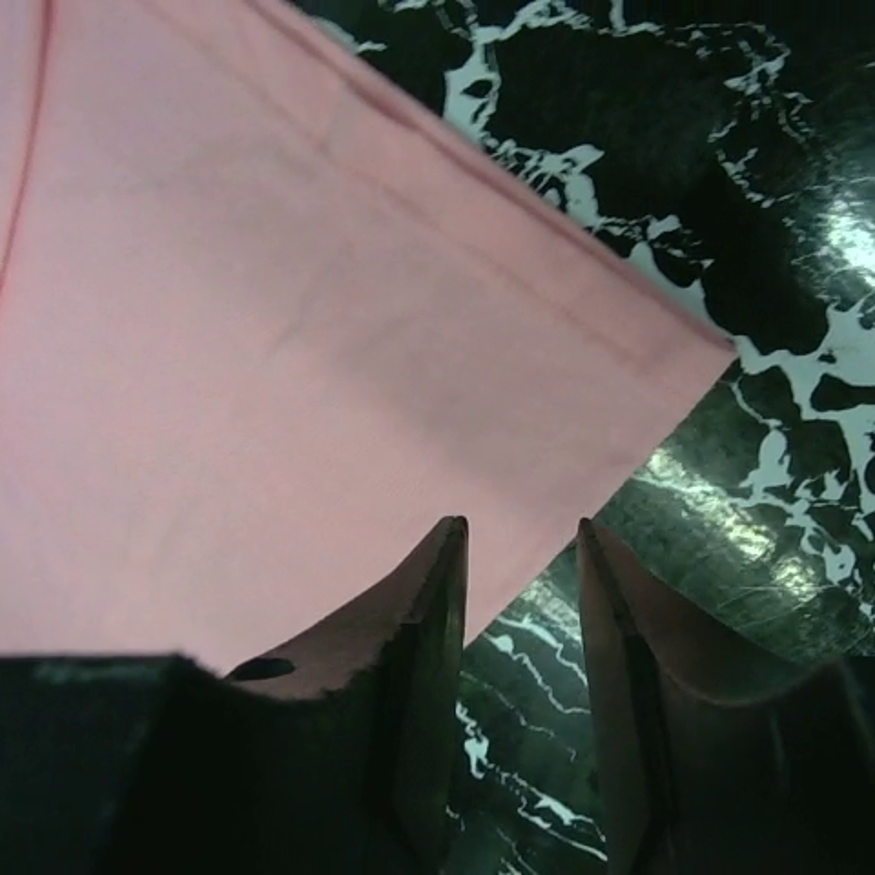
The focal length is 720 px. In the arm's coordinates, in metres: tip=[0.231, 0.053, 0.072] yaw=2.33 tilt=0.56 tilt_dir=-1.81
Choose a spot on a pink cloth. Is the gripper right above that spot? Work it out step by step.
Pink cloth: pixel (263, 329)
Spot straight below the gripper: (594, 431)
Gap right in the image ~ -0.105 m
Gap up in the image ~ 0.023 m
Image right, in the arm's axes = (cos(yaw), sin(yaw)) = (cos(2.33), sin(2.33)) = (-0.688, 0.725)
Image up, in the arm's axes = (-sin(yaw), cos(yaw)) = (-0.725, -0.688)
Move = gap right * image right + gap up * image up = -0.105 * (-0.688, 0.725) + 0.023 * (-0.725, -0.688) = (0.056, -0.092) m
Target = tip + move = (0.231, 0.053) + (0.056, -0.092) = (0.287, -0.039) m
Length of the move = sqrt(0.056**2 + (-0.092)**2) = 0.108 m
Lined up (within 0.02 m)? 0.108 >= 0.02, so no
